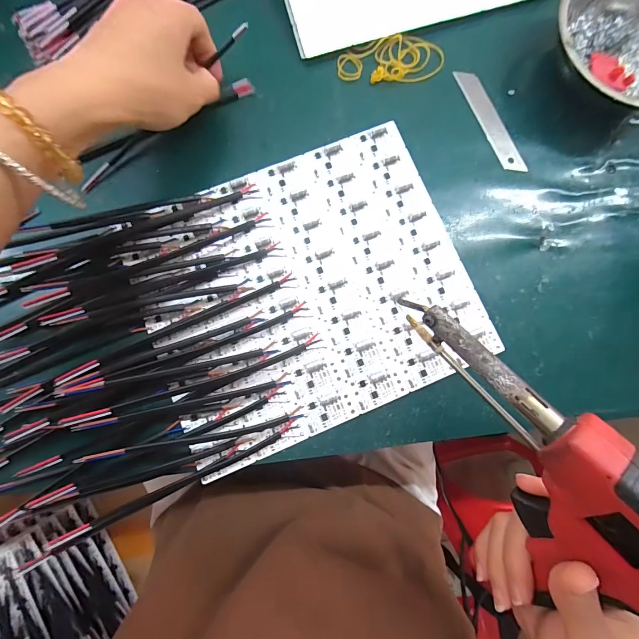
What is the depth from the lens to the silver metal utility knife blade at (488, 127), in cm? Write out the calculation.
Edge pixels: (463, 72), (517, 171)
Actual size parallel to the image plane: about 9.6 cm
Size in the image = sqrt((517 - 463)^2 + (171 - 72)^2) = 113 px
Focal length: about 330 px
Distance from the camera = focal length * actual size / size in the image = 330 * 9.6 / 113 = 28.0 cm
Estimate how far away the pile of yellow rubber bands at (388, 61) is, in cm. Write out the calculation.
Edge pixels: (336, 61), (444, 56)
Actual size parallel to the image plane: about 9.0 cm
Size in the image = sqrt((444 - 336)^2 + (61 - 56)^2) = 108 px
Distance from the camera = focal length * actual size / size in the image = 330 * 9.0 / 108 = 27.5 cm
